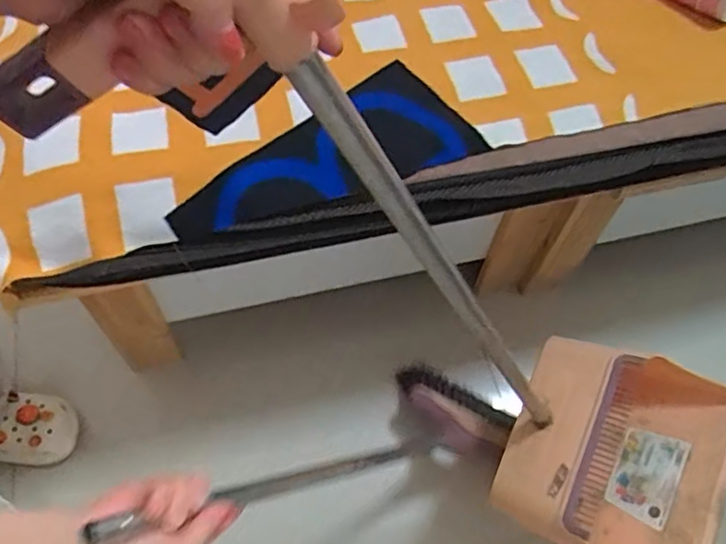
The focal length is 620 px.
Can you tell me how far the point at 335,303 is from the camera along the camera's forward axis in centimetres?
115.1

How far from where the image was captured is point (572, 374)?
0.80m

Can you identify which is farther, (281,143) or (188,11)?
(281,143)

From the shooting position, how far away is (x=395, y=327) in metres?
1.11

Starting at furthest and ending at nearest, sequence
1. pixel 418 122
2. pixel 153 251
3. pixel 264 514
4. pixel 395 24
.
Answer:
pixel 264 514
pixel 395 24
pixel 418 122
pixel 153 251

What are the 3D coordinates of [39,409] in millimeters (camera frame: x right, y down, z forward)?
(-492, 209, 923)

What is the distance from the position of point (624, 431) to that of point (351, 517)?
412 mm

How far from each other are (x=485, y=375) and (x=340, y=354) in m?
0.28

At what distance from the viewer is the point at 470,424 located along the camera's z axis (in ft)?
3.07

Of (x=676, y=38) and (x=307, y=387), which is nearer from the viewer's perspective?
(x=676, y=38)

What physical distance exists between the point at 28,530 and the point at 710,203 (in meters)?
1.09

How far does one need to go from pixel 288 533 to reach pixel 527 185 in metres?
0.62

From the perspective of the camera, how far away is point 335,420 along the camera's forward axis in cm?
114.1

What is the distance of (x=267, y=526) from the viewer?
0.94 m

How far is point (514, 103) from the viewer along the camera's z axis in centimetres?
74.0

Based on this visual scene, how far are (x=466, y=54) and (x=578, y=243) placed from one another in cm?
36.6

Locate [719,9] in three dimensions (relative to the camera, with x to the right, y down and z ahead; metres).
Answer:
(0.468, -0.346, 0.828)

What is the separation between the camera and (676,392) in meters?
0.80

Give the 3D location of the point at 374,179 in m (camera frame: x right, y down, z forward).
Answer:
(0.006, -0.051, 0.341)

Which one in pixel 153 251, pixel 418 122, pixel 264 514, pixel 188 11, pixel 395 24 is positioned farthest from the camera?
pixel 264 514

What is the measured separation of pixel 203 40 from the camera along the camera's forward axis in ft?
0.75

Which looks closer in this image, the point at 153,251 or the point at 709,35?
the point at 153,251

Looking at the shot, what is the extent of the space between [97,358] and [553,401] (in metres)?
0.84
